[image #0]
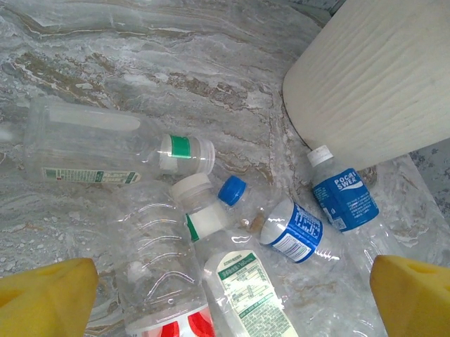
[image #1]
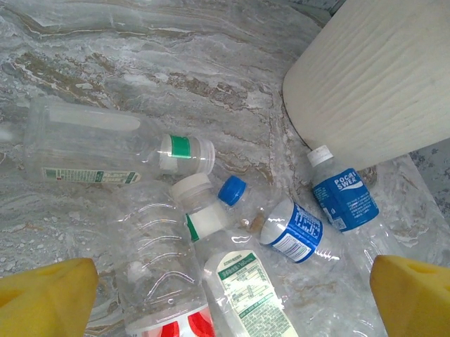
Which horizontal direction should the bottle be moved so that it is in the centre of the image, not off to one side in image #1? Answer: right
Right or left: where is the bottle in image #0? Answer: left
